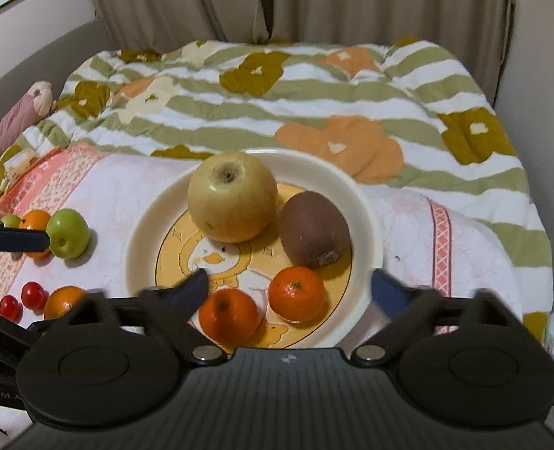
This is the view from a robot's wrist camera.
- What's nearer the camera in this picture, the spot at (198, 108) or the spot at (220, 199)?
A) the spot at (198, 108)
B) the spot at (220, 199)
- B)
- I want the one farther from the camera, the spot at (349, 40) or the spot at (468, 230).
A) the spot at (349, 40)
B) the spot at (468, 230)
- A)
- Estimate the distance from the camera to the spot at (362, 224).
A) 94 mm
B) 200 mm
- B)
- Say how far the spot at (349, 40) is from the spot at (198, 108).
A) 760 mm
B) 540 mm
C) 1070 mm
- A)
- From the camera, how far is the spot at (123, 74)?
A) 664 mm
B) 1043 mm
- B)
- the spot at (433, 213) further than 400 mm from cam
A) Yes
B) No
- B)
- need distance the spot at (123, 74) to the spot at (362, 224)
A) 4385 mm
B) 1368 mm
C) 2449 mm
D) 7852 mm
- B)
